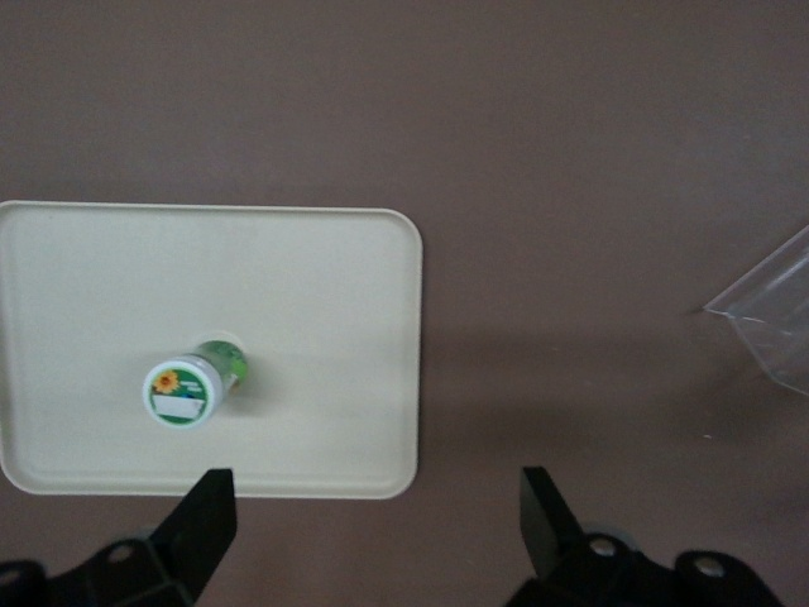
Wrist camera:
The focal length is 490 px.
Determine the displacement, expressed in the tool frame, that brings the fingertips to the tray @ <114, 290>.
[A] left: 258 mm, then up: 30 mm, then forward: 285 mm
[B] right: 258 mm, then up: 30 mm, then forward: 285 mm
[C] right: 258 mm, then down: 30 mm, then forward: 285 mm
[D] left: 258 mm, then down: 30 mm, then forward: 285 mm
A

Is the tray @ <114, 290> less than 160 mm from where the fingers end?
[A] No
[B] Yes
A

